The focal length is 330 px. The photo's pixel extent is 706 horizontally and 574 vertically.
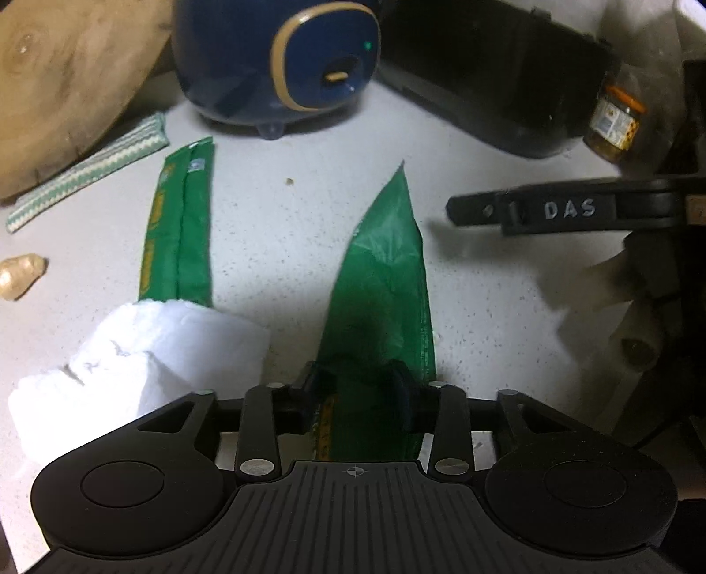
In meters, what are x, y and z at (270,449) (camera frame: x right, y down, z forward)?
(-0.019, 0.036, 0.067)

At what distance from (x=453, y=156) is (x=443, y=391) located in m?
0.273

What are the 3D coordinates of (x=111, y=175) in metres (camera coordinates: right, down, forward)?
(-0.261, -0.124, 0.272)

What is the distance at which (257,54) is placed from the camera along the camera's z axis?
0.680 feet

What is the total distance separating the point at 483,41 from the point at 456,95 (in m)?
0.073

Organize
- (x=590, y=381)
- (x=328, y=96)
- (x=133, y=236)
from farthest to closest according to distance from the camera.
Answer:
(x=328, y=96)
(x=133, y=236)
(x=590, y=381)

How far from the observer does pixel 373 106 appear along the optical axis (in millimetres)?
358

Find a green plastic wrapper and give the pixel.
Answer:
(388,282)

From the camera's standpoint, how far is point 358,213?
246mm

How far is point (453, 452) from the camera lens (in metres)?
0.066

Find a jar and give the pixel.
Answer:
[615,119]

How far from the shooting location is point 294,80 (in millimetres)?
230

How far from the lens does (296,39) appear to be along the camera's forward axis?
0.199 m

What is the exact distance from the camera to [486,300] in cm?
20.8

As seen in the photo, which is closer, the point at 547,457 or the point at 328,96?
the point at 547,457

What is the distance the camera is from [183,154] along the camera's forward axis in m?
0.263

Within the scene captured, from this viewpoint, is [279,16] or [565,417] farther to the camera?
[279,16]

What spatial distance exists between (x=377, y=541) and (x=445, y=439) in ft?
0.114

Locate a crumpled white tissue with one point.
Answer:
(131,352)

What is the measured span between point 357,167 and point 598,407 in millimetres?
270

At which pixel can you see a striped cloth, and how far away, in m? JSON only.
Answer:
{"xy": [88, 171], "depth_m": 0.256}
